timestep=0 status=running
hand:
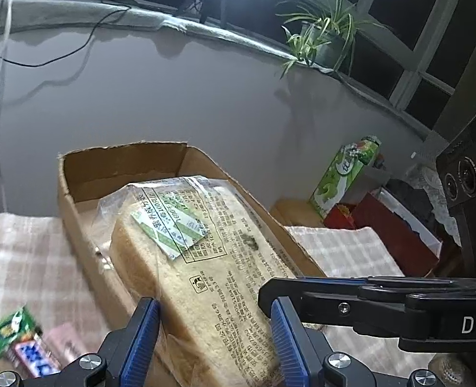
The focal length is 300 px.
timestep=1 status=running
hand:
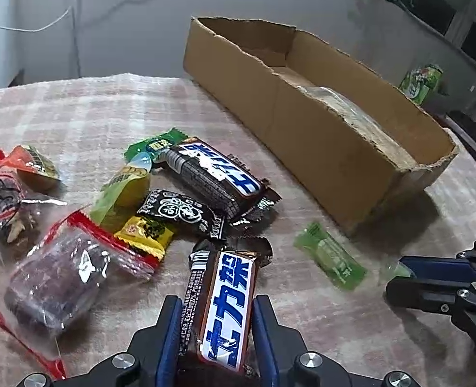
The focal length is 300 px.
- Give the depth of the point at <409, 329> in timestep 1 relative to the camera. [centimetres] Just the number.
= 15
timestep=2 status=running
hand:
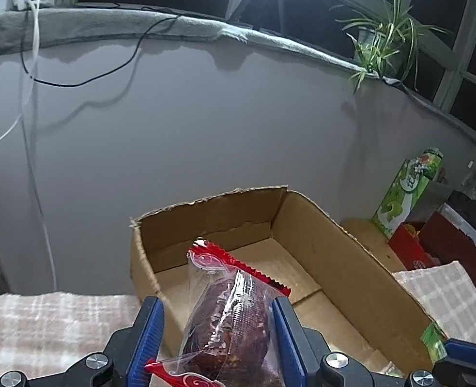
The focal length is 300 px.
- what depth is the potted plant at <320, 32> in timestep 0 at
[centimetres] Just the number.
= 64
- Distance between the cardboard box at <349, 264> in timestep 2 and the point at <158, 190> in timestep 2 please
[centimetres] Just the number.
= 47
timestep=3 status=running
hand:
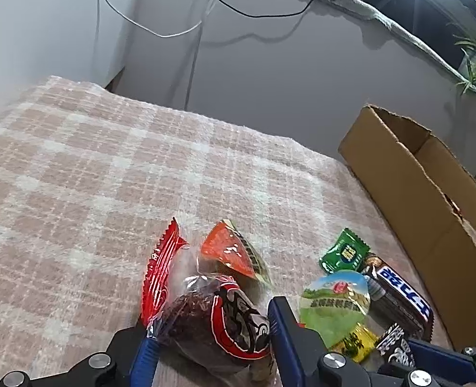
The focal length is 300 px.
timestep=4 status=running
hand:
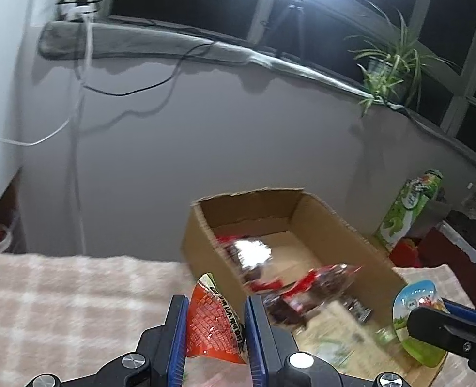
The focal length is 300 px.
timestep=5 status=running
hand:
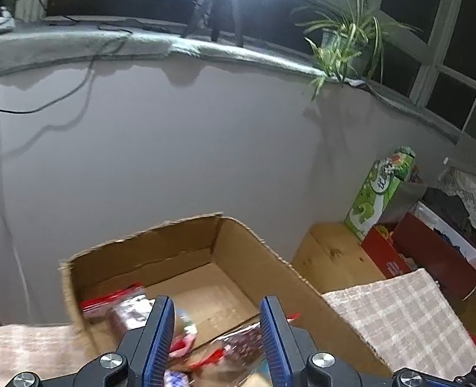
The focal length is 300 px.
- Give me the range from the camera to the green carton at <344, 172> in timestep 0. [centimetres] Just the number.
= 94
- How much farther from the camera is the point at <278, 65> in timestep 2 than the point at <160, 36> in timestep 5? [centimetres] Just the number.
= 9
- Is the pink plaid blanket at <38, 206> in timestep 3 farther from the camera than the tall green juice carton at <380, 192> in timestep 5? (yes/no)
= no
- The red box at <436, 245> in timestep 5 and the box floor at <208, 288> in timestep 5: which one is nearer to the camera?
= box floor
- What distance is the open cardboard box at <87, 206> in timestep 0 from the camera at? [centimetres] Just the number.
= 29
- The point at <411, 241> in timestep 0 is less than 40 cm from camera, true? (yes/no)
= no
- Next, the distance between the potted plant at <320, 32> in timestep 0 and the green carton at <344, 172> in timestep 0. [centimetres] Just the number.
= 47
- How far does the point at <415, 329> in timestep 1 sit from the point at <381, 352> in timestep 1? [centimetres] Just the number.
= 4
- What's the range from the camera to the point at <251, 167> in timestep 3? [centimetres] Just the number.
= 23
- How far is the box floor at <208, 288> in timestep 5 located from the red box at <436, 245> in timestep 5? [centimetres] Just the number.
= 72
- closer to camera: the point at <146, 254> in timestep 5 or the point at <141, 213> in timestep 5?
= point at <146, 254> in timestep 5
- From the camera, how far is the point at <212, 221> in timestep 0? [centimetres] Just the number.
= 15
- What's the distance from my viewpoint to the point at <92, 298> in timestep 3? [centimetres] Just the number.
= 12
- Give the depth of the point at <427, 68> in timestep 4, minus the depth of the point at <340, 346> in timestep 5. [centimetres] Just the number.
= 130
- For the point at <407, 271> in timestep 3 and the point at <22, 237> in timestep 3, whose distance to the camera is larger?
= point at <407, 271> in timestep 3
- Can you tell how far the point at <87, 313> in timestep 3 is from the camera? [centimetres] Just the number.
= 11
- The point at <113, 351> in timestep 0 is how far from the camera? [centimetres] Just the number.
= 8
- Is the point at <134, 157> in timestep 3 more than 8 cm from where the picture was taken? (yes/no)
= yes
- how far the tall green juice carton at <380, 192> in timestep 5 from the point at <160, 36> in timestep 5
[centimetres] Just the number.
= 73
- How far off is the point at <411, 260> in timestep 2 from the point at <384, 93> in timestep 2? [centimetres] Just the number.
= 48
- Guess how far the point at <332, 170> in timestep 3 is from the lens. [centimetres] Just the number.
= 28
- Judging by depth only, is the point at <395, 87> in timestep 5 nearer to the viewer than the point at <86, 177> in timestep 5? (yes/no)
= no
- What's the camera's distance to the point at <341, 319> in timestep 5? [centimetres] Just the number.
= 22
